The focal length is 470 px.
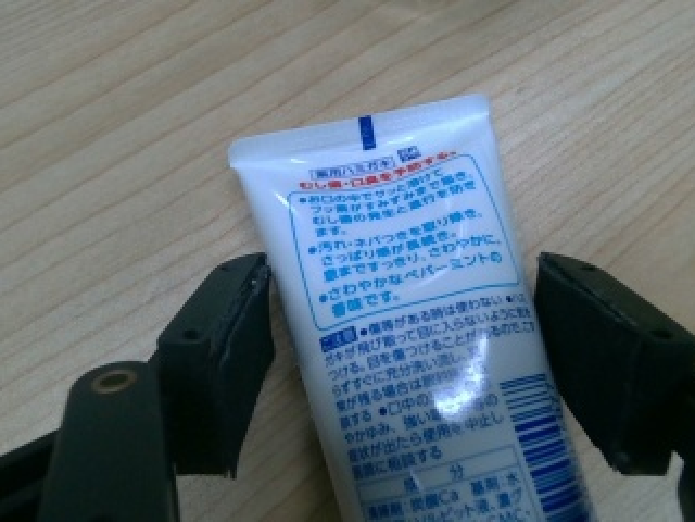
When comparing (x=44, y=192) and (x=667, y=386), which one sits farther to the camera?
(x=44, y=192)

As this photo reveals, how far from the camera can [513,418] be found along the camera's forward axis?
7.7 cm

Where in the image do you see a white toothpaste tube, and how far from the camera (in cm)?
(402,270), 8.9 cm

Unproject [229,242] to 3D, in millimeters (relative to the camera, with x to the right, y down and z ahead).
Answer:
(-28, -4, 113)

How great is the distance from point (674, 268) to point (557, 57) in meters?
0.061

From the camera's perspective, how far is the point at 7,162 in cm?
11.9

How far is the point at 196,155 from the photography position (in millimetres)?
118

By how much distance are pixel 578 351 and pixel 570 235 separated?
0.137 ft

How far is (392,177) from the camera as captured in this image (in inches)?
3.98

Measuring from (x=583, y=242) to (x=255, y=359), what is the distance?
8.1 cm

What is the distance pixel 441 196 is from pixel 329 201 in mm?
24

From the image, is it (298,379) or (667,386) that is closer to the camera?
(667,386)

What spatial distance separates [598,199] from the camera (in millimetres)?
114

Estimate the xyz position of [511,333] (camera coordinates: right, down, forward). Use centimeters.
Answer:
(2.9, 1.3, 8.3)

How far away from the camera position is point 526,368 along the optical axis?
8.1 cm

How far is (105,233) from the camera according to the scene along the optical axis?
11.4 cm

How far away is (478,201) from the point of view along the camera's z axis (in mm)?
96

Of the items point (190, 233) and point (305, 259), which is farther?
point (190, 233)
